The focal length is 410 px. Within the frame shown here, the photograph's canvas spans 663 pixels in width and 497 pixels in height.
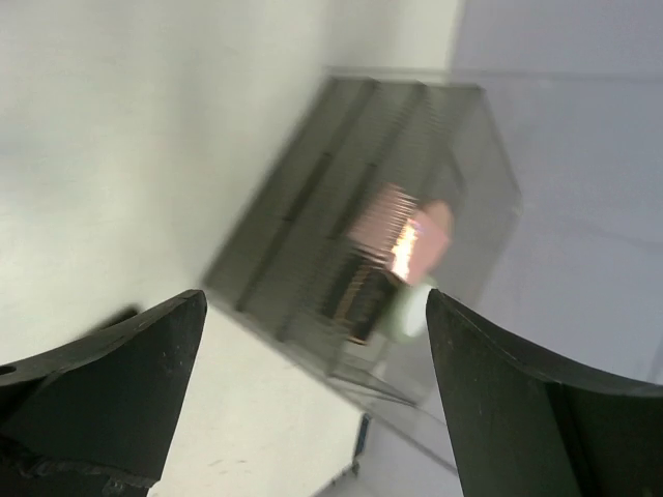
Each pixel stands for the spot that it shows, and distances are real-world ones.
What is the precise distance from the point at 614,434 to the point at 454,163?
314mm

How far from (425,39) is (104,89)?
0.39 m

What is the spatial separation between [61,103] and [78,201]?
0.203 feet

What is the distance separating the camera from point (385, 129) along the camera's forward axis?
320mm

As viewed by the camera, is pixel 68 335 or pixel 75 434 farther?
pixel 68 335

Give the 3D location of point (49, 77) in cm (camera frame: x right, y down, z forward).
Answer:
(-16.6, -10.5, 23.6)

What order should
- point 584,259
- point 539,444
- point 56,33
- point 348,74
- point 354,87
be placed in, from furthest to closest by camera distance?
point 584,259 → point 348,74 → point 354,87 → point 56,33 → point 539,444

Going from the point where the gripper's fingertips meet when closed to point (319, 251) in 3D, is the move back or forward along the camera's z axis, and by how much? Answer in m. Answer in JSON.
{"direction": "forward", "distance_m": 0.156}

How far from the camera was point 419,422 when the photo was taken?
2.180 ft

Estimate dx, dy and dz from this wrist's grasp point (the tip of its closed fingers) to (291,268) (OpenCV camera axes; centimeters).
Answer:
(-2.5, -0.6, 16.2)

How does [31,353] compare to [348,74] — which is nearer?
[31,353]

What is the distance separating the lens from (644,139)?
1.356ft

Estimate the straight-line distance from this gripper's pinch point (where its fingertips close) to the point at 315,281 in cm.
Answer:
14.7

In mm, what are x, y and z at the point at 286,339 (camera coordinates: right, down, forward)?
(-32, 60, 288)

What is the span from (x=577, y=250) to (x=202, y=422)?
18.12 inches

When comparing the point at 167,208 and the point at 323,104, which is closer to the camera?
the point at 167,208

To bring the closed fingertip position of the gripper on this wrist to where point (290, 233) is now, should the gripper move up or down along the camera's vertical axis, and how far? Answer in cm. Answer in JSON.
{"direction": "up", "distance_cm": 3.4}

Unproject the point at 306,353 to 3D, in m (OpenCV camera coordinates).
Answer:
(-0.018, 0.067, 0.276)

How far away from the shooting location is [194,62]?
0.974ft

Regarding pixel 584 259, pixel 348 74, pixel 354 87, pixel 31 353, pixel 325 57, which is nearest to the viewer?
pixel 31 353

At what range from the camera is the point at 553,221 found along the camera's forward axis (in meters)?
0.48

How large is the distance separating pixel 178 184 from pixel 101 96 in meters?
0.08

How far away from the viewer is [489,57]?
50.6 centimetres

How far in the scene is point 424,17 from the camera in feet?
1.58

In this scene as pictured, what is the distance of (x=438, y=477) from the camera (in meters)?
0.65

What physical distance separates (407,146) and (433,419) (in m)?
0.49

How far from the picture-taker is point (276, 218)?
339 millimetres
